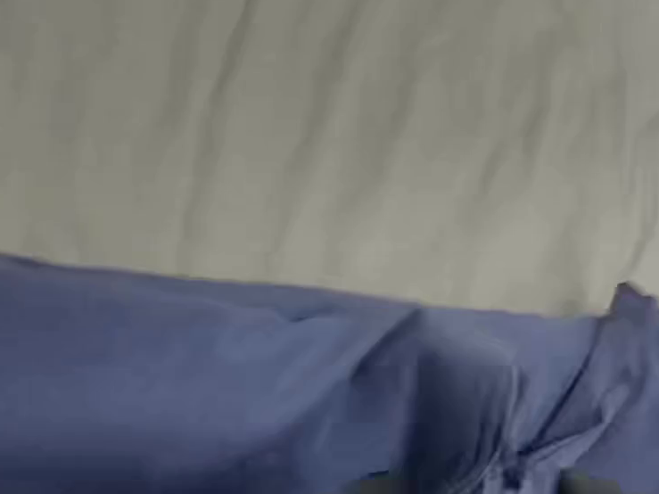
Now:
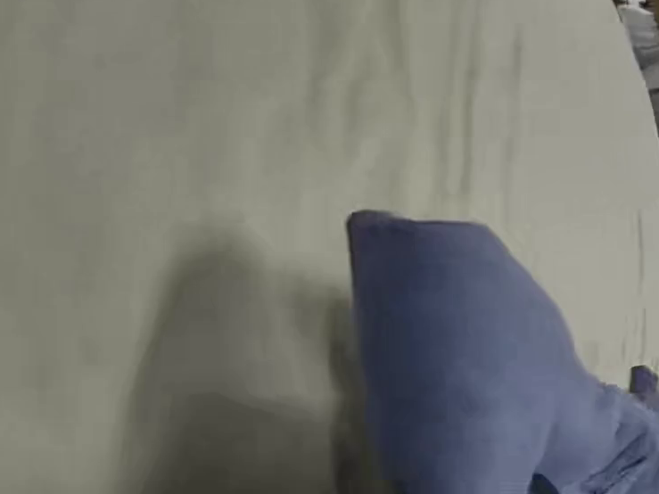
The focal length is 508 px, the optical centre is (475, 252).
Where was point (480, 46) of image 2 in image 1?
out of view
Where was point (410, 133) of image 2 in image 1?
[117, 31]
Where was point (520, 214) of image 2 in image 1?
[361, 82]
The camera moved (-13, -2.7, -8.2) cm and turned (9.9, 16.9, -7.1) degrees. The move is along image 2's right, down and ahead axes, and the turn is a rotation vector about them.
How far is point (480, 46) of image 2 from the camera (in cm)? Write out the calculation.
Match in image 1: out of view, so can't triangulate
Depth by eye ~ 27.8 cm
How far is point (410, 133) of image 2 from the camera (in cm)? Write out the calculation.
Match in image 1: (117, 31)
Lens distortion: too large to triangulate
Depth by eye ~ 19.5 cm
